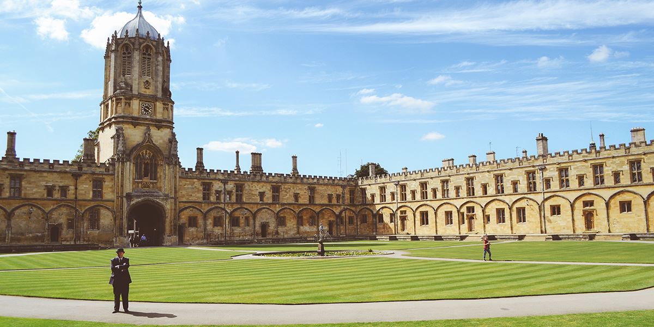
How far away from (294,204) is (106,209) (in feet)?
69.6

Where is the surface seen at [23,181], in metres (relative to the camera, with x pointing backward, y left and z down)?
(-45.06, 25.73, 1.55)

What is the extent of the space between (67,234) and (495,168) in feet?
135

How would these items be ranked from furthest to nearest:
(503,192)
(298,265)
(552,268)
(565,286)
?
(503,192) > (298,265) > (552,268) > (565,286)

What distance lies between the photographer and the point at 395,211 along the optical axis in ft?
206

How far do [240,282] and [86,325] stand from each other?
6795 millimetres

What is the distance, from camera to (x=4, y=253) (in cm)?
3962

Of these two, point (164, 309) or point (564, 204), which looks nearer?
point (164, 309)

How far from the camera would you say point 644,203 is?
43500 mm

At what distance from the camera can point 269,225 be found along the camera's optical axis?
59.8 meters

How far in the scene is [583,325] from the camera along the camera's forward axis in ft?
31.5

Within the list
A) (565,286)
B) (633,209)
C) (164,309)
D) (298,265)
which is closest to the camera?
(164,309)

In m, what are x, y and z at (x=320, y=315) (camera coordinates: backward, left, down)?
(-11.01, 0.14, 3.14)

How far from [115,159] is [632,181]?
45.5 m

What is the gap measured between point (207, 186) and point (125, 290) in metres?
44.6

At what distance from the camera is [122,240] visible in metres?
47.7

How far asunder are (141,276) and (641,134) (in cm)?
4292

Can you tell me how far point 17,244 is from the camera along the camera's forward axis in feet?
144

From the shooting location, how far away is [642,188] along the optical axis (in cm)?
4391

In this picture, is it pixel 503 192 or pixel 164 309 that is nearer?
pixel 164 309

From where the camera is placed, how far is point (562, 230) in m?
48.3

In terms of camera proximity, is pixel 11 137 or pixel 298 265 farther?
pixel 11 137

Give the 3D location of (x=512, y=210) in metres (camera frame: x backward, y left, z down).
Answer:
(-52.47, -18.33, 4.60)
